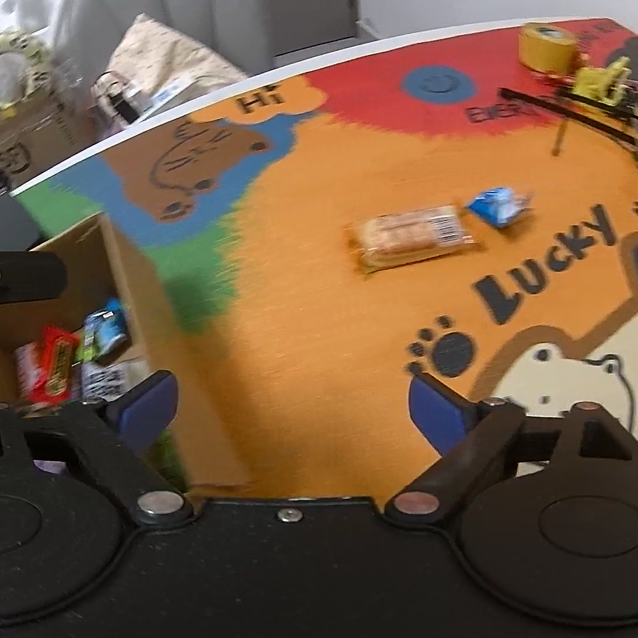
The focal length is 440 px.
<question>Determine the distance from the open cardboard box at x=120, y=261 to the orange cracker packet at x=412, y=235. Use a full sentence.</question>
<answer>Going straight from the open cardboard box to the orange cracker packet at x=412, y=235 covers 21.3 cm.</answer>
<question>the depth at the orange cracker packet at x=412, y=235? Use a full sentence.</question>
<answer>The camera sees the orange cracker packet at x=412, y=235 at a depth of 32.7 cm.</answer>
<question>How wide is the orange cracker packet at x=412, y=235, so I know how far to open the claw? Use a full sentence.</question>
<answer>The real-world width of the orange cracker packet at x=412, y=235 is close to 4.0 cm.</answer>
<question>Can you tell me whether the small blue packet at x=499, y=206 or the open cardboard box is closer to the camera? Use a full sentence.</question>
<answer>Between the small blue packet at x=499, y=206 and the open cardboard box, the lens is nearest to the open cardboard box.</answer>
